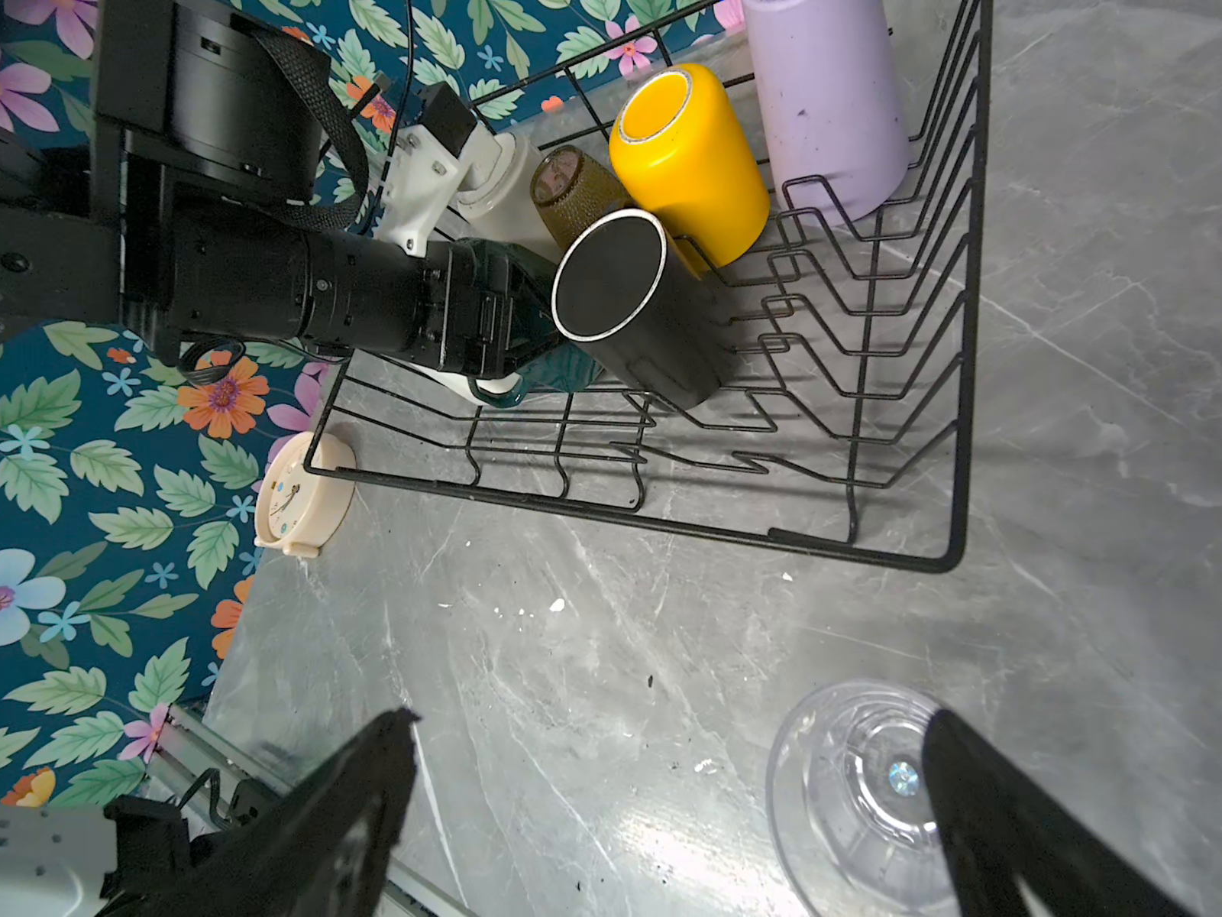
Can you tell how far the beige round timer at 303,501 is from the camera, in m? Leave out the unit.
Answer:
0.556
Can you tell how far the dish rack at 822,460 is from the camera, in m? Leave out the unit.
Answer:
0.323
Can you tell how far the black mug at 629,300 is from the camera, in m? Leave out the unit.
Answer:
0.275
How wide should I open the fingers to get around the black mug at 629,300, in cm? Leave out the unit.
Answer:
7.1
